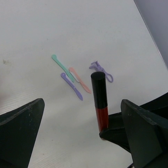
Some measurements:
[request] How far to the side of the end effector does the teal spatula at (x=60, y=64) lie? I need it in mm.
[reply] 80 millimetres left
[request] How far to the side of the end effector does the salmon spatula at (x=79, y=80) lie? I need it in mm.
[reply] 23 millimetres left
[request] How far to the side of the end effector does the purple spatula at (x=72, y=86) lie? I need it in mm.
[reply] 42 millimetres left
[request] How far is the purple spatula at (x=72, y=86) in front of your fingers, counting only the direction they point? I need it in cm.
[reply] about 18.4 centimetres
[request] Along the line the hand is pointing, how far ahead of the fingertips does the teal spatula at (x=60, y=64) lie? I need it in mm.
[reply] about 238 millimetres
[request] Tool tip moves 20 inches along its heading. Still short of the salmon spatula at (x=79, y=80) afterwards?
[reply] no
